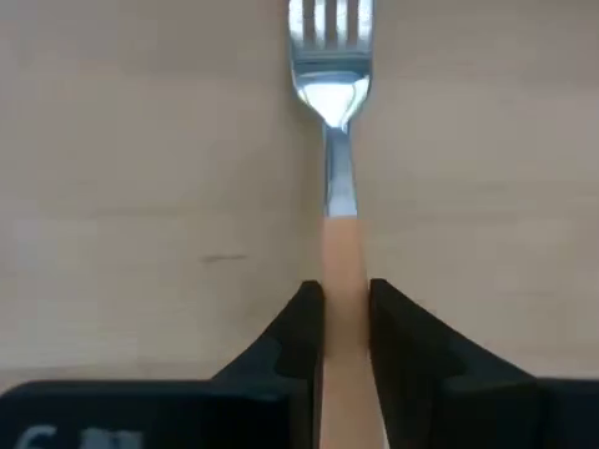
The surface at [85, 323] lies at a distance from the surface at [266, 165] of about 74 millimeters.
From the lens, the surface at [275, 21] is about 122 millimeters away.
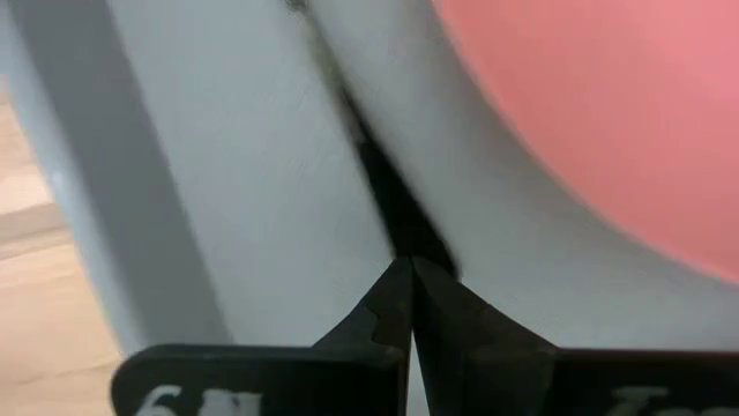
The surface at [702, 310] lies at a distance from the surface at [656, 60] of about 81 millimeters.
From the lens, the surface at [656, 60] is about 102 millimeters away.
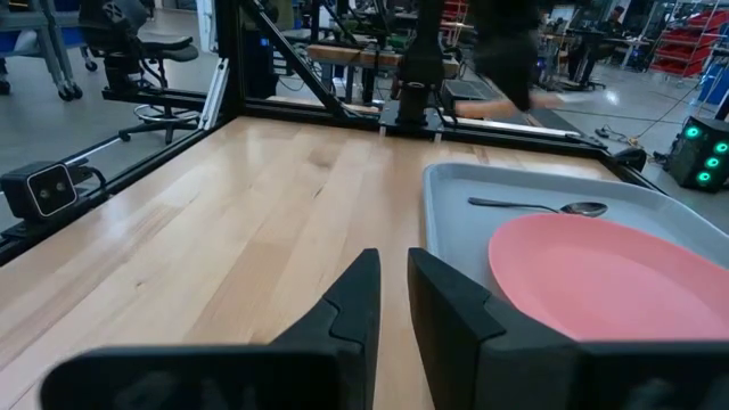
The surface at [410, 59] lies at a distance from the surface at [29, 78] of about 4167 millimeters.
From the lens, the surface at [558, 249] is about 394 millimeters away.
